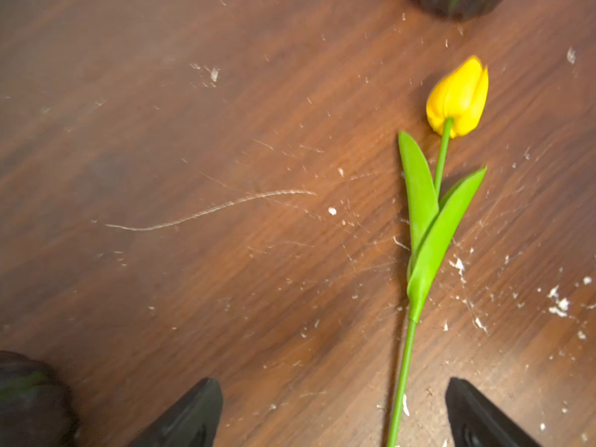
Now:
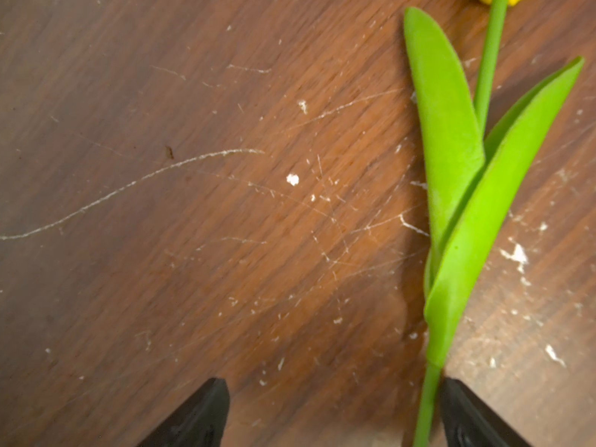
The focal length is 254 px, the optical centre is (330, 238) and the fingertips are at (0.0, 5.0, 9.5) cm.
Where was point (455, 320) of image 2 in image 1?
[424, 295]
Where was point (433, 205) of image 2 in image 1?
[412, 232]
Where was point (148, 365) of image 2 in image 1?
[225, 320]
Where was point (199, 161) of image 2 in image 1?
[276, 195]
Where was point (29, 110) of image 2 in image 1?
[168, 153]
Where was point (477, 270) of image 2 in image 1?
[436, 270]
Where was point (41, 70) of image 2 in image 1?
[181, 132]
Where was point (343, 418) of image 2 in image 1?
[355, 361]
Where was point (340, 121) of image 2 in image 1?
[362, 182]
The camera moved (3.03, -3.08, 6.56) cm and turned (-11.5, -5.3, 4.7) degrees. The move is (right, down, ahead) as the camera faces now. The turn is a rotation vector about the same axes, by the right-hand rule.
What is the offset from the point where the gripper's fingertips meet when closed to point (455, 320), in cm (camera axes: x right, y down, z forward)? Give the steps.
Same point in image 1: (424, 295)
Lens distortion: small
Corrected for the turn = (424, 295) rotated by (11.5, 5.3, -4.7) degrees = (452, 235)
Disparity in y = 235 - 320 = -85 px
Pixels from centre = 235 - 238 = -3 px
Depth = (focal length * move down - pixels from centre * move ahead) / disparity = (254 * (-3.08) - (-3) * 6.56) / (-85) = (-782.32 - (-19.68)) / (-85) = -762.64 / (-85) = 9.0 cm
Right of the camera ≈ 4.4 cm
Down from the camera ≈ 2.7 cm
Offset = (right, down, depth) - fingertips = (4.4, 2.7, 9.0) - (0.0, 5.0, 9.5) = (4.4, -2.3, -0.5) cm
Would closing now pinch that exact spot? no
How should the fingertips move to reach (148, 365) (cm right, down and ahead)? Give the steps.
Same point in image 1: (225, 320)
Lens distortion: small
Corrected for the turn = (225, 320) rotated by (11.5, 5.3, -4.7) degrees = (260, 271)
Disparity in x = 260 - 148 = 112 px
Pixels from centre = 260 - 330 = -70 px
Depth = (focal length * move right - pixels from centre * move ahead) / disparity = (254 * 3.03 - (-70) * 6.56) / 112 = (769.62 - (-459.2)) / 112 = 1228.82 / 112 = 11.0 cm
Right of the camera ≈ -7.9 cm
Down from the camera ≈ 5.1 cm
Offset = (right, down, depth) - fingertips = (-7.9, 5.1, 11.0) - (0.0, 5.0, 9.5) = (-7.9, 0.1, 1.5) cm
Would closing now pinch that exact spot? no
